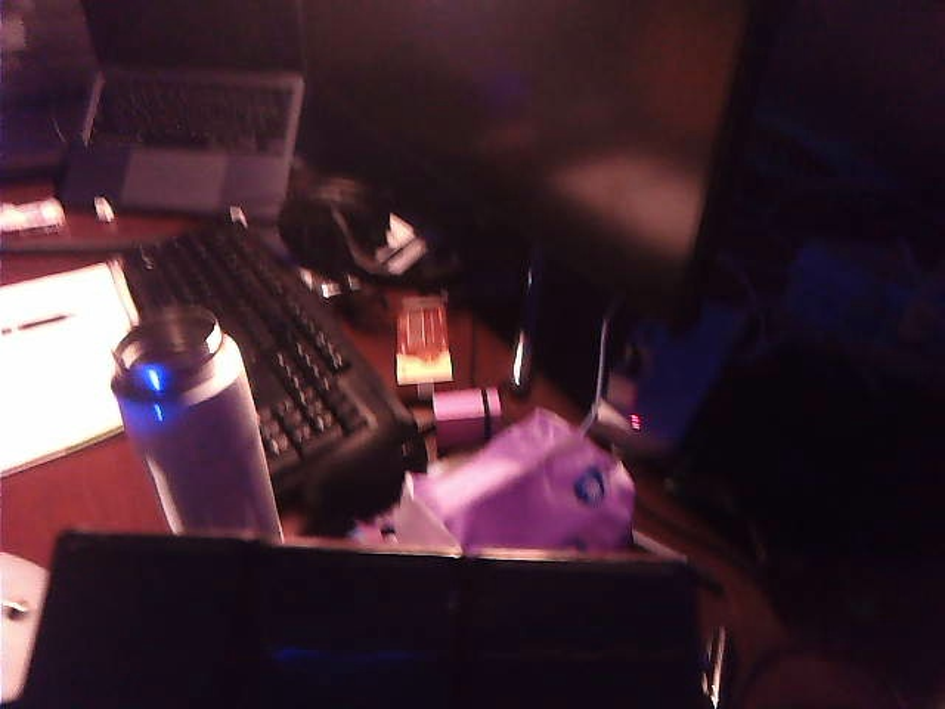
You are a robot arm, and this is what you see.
Let me know the length of the keyboard near (x=142, y=111). Give it in cm. Digits only. Answer: 27.1
How much distance separates the camera from the keyboard near (x=142, y=111)? Give it in cm. Digits only. Answer: 94.2
